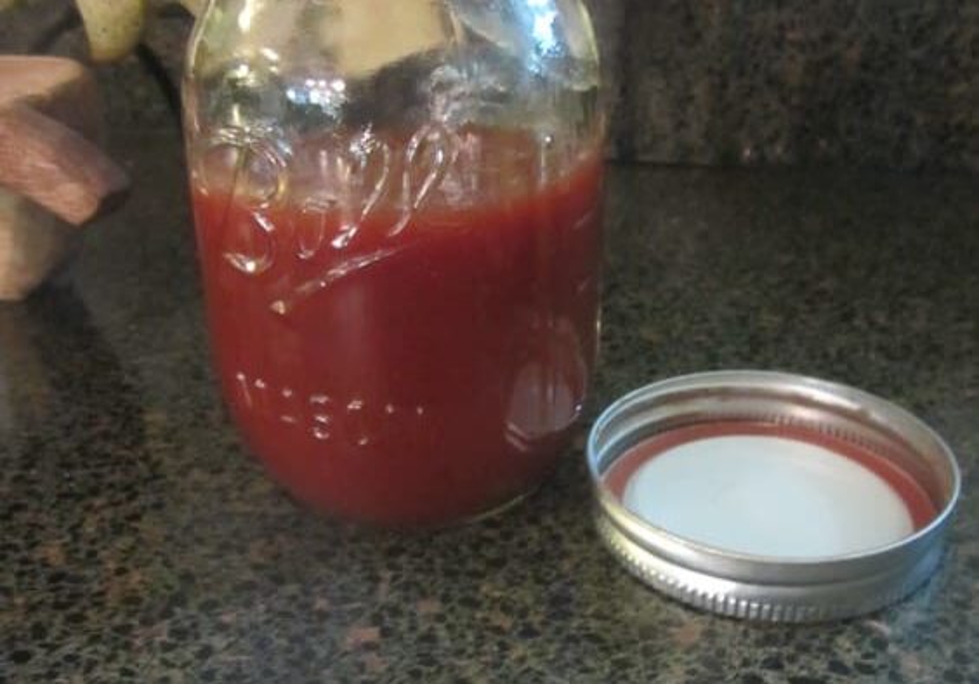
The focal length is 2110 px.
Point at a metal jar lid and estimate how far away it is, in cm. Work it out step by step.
Position in the image: (771, 493)
Edges: (591, 469), (948, 518)
Size in the image = sqrt((948 - 591)^2 + (518 - 469)^2) = 360 px
True size: about 6.9 cm
Depth = focal length * true size / size in the image = 2110 * 6.9 / 360 = 40.4 cm
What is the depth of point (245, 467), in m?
0.438
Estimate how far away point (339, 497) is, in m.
0.403
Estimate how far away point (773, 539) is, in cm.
39.0
